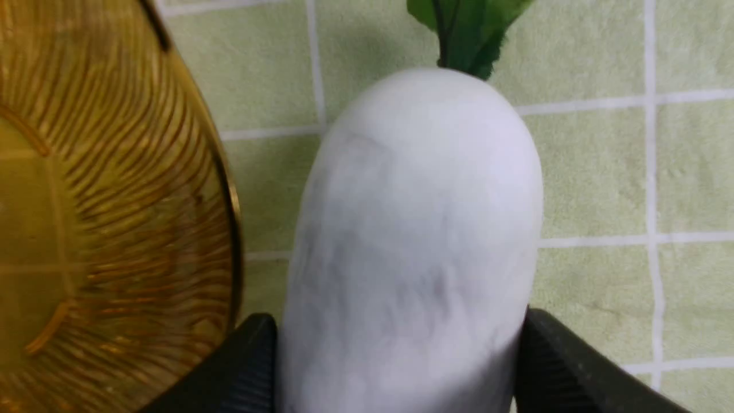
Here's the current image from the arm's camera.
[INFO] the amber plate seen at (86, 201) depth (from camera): 18.0 cm.
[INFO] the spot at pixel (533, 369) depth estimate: 10.5 cm.
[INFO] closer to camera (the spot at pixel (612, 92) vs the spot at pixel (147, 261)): The spot at pixel (612, 92).
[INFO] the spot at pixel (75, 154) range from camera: 17.8 cm.
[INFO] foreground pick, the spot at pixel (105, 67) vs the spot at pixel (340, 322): The spot at pixel (340, 322).
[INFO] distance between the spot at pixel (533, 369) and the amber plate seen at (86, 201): 15.5 cm.
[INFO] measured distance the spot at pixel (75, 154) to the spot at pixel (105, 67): 3.1 cm.
